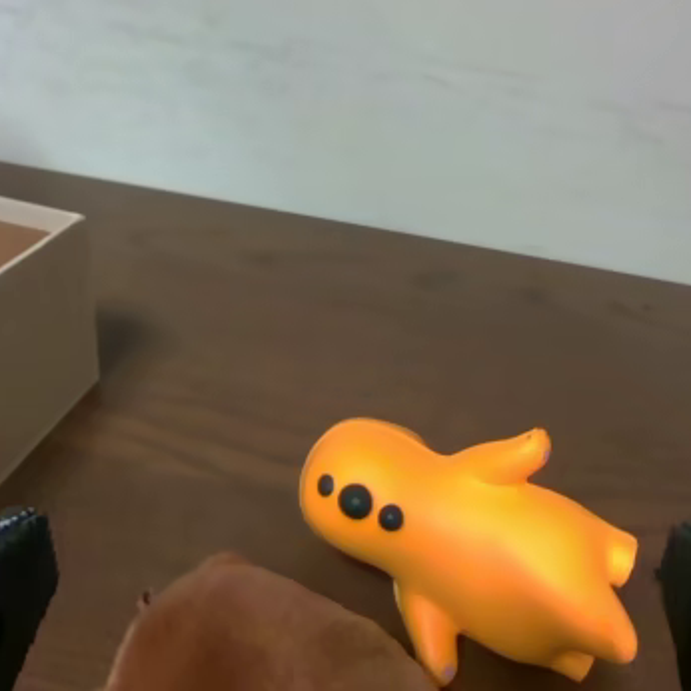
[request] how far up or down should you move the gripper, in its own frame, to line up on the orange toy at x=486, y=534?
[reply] Down 98 mm
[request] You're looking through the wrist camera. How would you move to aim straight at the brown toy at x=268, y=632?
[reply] Left 25 mm; down 90 mm
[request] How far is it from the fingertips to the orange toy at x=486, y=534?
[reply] 160 mm
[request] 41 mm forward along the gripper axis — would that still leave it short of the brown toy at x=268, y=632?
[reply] Yes
